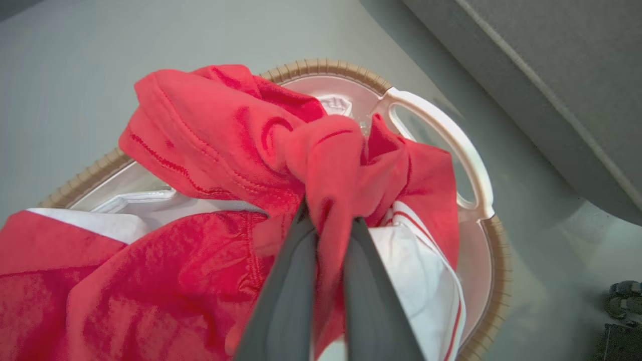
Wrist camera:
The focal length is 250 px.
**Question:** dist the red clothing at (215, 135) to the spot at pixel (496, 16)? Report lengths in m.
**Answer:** Around 0.302 m.

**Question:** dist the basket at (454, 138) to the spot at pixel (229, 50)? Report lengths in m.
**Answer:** Around 0.324 m.

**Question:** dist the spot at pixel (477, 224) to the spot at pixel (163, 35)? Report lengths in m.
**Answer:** Around 0.443 m.

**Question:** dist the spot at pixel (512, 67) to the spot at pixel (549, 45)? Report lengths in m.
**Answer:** Around 0.043 m.

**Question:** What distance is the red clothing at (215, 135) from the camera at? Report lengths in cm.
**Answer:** Around 12.4 cm.

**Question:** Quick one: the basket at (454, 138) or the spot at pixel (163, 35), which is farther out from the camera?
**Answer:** The spot at pixel (163, 35).

